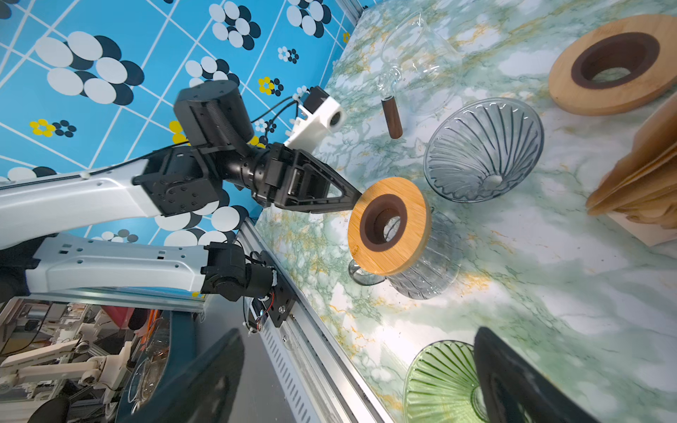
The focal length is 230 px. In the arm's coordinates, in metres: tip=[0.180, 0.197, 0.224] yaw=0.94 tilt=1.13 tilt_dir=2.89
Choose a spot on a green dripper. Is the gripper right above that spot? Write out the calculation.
Green dripper: at (439, 381)
Going straight down, the gripper lands at: (488, 347)
Error right in the image: about -0.036 m
Error up in the image: about -0.025 m
Image right, in the arm's axes = (cos(yaw), sin(yaw)) = (cos(0.94), sin(0.94)) = (0.590, 0.808)
Image up, in the arm's axes = (-sin(yaw), cos(yaw)) = (-0.808, 0.590)
Move = error right * image right + error up * image up = -0.036 * (0.590, 0.808) + (-0.025) * (-0.808, 0.590) = (-0.001, -0.044) m
Goal = tip + move = (0.180, 0.197) + (-0.001, -0.044) = (0.179, 0.153) m
Length of the move = sqrt((-0.001)^2 + (-0.044)^2) = 0.044 m
Lined up (within 0.02 m)? 0.044 >= 0.02, so no
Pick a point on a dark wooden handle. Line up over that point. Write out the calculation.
Dark wooden handle: at (391, 117)
Going straight down, the gripper lands at: (488, 347)
Error right in the image: about -0.045 m
Error up in the image: about 0.294 m
Image right, in the arm's axes = (cos(yaw), sin(yaw)) = (cos(0.94), sin(0.94)) = (0.590, 0.808)
Image up, in the arm's axes = (-sin(yaw), cos(yaw)) = (-0.808, 0.590)
Move = error right * image right + error up * image up = -0.045 * (0.590, 0.808) + 0.294 * (-0.808, 0.590) = (-0.264, 0.137) m
Goal = tip + move = (0.180, 0.197) + (-0.264, 0.137) = (-0.084, 0.334) m
Length of the move = sqrt((-0.264)^2 + 0.137^2) = 0.297 m
Lined up before moving (within 0.02 m)? 0.297 >= 0.02, so no
